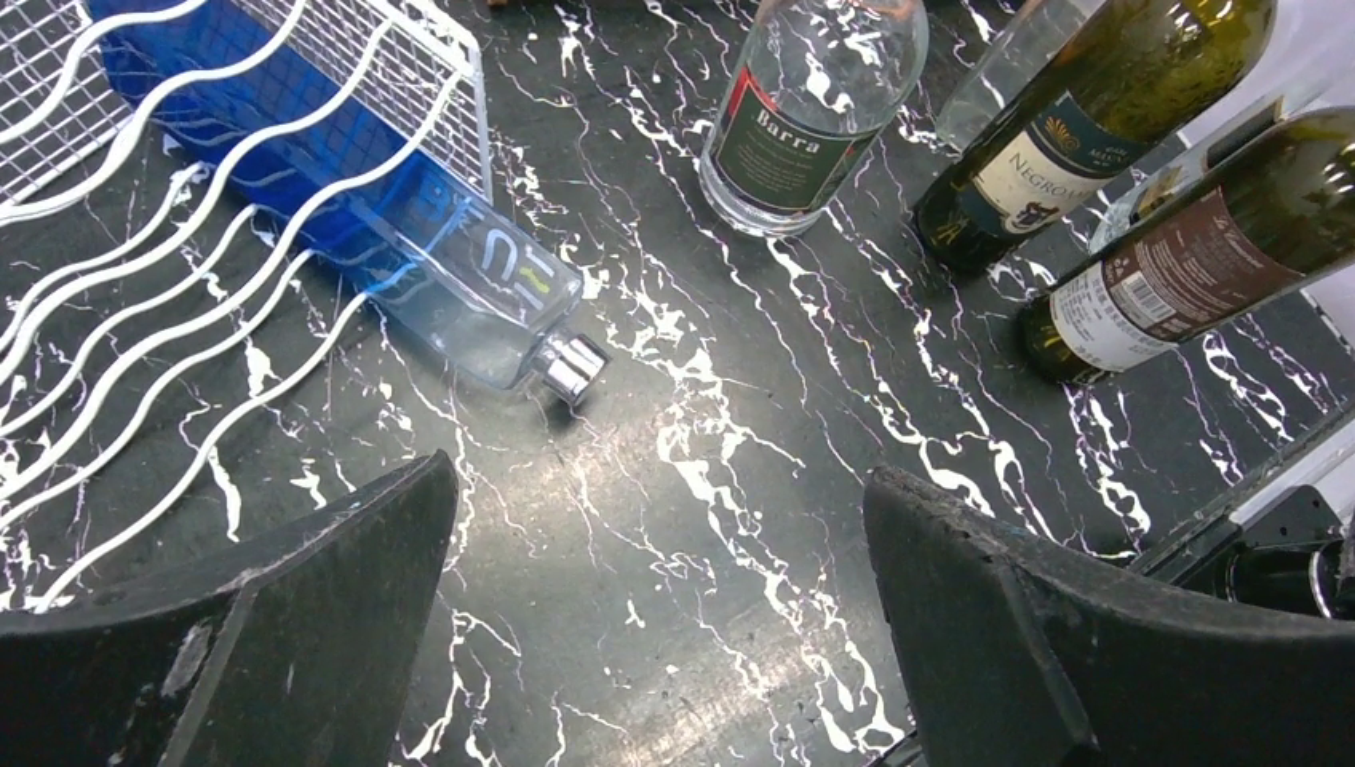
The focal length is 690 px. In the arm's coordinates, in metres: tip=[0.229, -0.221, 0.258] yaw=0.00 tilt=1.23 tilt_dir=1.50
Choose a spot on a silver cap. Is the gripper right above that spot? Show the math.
Silver cap: pixel (571, 360)
Spot straight below the gripper: (562, 572)
Gap right in the picture ≈ -0.006 m
Gap up in the picture ≈ 0.100 m
Picture right, in the arm's axes = (cos(yaw), sin(yaw)) = (cos(0.00), sin(0.00)) = (1.000, 0.000)
Picture up, in the arm's axes = (-sin(yaw), cos(yaw)) = (0.000, 1.000)
Move = gap right * picture right + gap up * picture up = -0.006 * (1.000, 0.000) + 0.100 * (0.000, 1.000) = (-0.006, 0.100) m
Target = tip + move = (0.229, -0.221) + (-0.006, 0.100) = (0.223, -0.121) m
Distance to move = sqrt((-0.006)^2 + 0.100^2) = 0.100 m
Lined up (within 0.02 m)? 0.100 >= 0.02, so no
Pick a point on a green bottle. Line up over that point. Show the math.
Green bottle: pixel (1248, 235)
Spot straight below the gripper: (562, 572)
Gap right in the picture ≈ 0.307 m
Gap up in the picture ≈ 0.150 m
Picture right, in the arm's axes = (cos(yaw), sin(yaw)) = (cos(0.00), sin(0.00)) = (1.000, 0.000)
Picture up, in the arm's axes = (-sin(yaw), cos(yaw)) = (0.000, 1.000)
Move = gap right * picture right + gap up * picture up = 0.307 * (1.000, 0.000) + 0.150 * (0.000, 1.000) = (0.307, 0.150) m
Target = tip + move = (0.229, -0.221) + (0.307, 0.150) = (0.536, -0.071) m
Distance to move = sqrt(0.307^2 + 0.150^2) = 0.342 m
Lined up before the move (within 0.02 m)? 0.342 >= 0.02, so no
